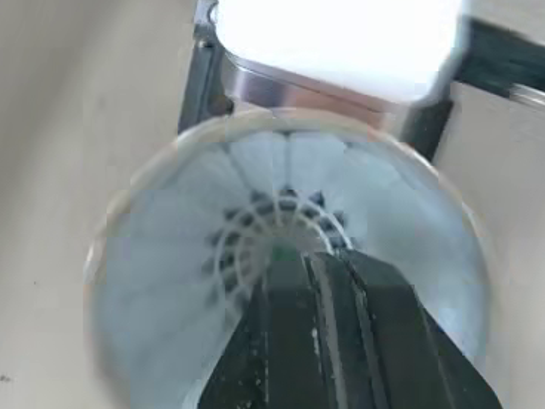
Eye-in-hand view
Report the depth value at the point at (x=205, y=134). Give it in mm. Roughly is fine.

~109 millimeters

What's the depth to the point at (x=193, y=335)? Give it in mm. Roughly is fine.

~119 millimeters

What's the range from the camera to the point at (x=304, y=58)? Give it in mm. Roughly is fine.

~109 millimeters

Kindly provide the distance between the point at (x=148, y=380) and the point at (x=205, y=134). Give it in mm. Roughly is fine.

~48 millimeters

